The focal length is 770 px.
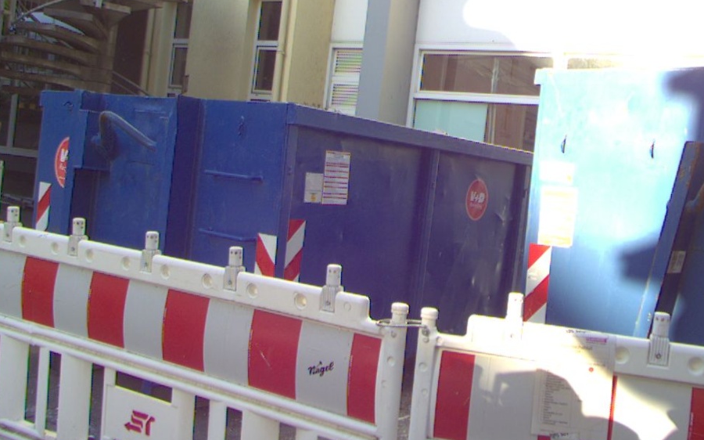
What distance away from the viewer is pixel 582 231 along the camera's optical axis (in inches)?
150

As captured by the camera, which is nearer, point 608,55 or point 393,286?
point 393,286

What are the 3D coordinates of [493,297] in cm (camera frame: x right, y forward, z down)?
(109, 586, 57)

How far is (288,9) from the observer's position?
11877mm

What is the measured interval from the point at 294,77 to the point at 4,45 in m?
3.93

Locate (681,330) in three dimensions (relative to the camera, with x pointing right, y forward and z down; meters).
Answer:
(1.51, 3.42, 0.49)

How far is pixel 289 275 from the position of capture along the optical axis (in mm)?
4189

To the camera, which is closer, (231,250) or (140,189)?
(231,250)

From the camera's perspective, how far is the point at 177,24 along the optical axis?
45.3ft

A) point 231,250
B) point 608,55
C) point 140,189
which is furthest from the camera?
point 608,55

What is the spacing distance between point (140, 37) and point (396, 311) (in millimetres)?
11608

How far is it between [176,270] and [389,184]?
133cm

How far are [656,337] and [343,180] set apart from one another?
191cm

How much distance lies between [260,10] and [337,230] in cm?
895

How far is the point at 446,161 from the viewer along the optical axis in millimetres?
5162

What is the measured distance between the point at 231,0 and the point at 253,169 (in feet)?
29.9

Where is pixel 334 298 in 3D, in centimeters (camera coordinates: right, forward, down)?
(-9, 449, 44)

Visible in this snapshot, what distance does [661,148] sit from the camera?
3501 millimetres

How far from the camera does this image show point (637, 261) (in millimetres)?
3583

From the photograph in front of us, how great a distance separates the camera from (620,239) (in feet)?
12.0

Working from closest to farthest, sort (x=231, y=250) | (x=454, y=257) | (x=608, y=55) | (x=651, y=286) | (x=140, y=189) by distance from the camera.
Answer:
(x=651, y=286) → (x=231, y=250) → (x=140, y=189) → (x=454, y=257) → (x=608, y=55)

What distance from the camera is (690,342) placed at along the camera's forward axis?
3.38 meters
